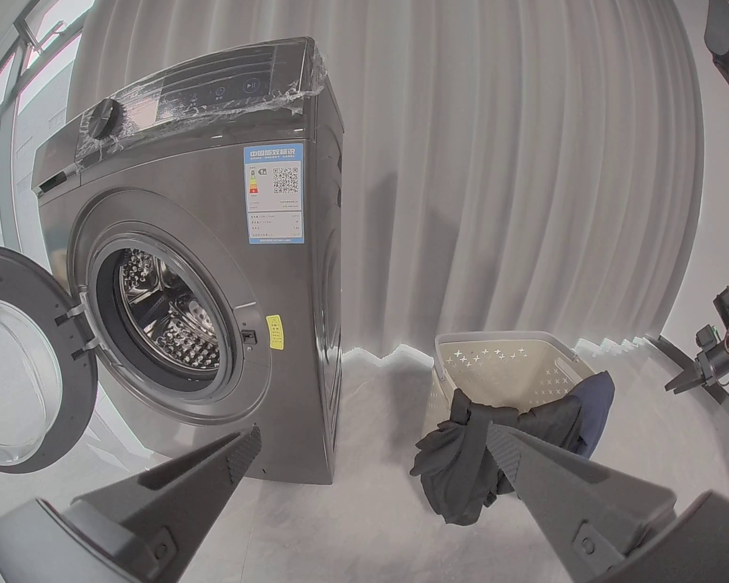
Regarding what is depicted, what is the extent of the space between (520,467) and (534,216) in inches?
41.14

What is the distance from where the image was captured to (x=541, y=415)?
36.5 centimetres

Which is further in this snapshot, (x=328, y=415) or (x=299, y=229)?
(x=328, y=415)

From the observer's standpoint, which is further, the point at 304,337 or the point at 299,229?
the point at 304,337

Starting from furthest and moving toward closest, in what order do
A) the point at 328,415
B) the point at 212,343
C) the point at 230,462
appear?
the point at 212,343, the point at 328,415, the point at 230,462

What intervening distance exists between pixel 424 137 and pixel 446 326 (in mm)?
721

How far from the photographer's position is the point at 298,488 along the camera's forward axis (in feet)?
1.69

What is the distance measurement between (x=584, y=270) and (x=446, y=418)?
1.03 metres

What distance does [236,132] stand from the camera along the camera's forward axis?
22.9cm

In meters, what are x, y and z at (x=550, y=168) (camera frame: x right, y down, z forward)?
(0.705, -0.480, 0.738)

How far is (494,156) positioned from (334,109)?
67.7cm

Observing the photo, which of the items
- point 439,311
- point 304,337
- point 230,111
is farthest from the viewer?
point 439,311

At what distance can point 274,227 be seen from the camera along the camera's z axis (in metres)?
0.28

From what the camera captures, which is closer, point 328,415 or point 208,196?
point 208,196

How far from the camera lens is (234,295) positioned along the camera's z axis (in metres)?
0.32

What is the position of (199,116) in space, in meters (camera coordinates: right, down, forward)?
(-0.186, -0.202, 0.211)

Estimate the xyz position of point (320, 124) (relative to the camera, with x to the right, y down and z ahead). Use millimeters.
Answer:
(-54, -207, 268)

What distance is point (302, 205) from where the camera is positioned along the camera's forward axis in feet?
0.88

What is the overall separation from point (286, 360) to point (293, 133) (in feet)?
0.99

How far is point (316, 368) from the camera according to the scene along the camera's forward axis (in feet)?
1.17

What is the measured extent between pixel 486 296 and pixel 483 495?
72.1 centimetres

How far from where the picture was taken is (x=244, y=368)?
36.5 cm

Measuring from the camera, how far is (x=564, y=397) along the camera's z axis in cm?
38.7
